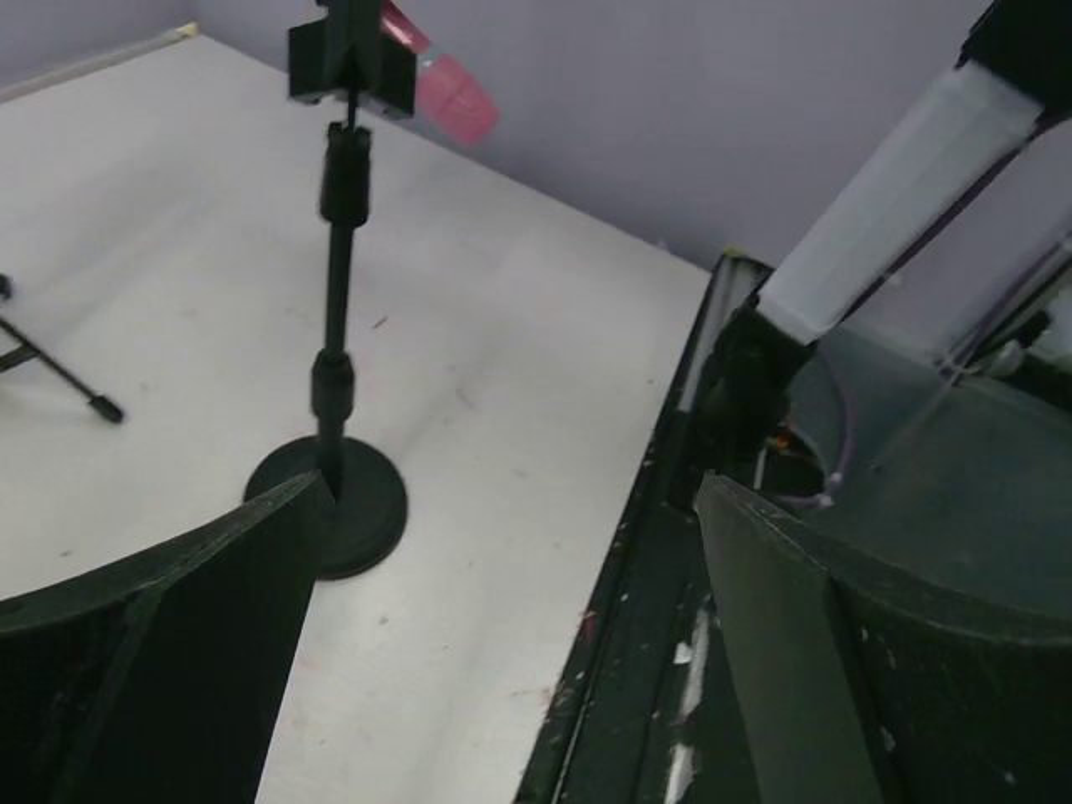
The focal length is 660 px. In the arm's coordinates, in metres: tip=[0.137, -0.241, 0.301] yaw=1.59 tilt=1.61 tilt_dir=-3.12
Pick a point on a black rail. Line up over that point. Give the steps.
Black rail: pixel (654, 672)
Going straight down, the gripper lands at: (401, 789)
Gap right in the picture ~ 0.159 m
Gap up in the picture ~ 0.078 m
Picture right, in the arm's axes = (cos(yaw), sin(yaw)) = (cos(1.59), sin(1.59)) = (-0.019, 1.000)
Picture up, in the arm's axes = (-sin(yaw), cos(yaw)) = (-1.000, -0.019)
Move = gap right * picture right + gap up * picture up = 0.159 * (-0.019, 1.000) + 0.078 * (-1.000, -0.019) = (-0.081, 0.158) m
Target = tip + move = (0.137, -0.241) + (-0.081, 0.158) = (0.056, -0.083) m
Distance to move = sqrt((-0.081)**2 + 0.158**2) = 0.178 m
Lined up to begin with (within 0.02 m)? 0.178 >= 0.02, so no
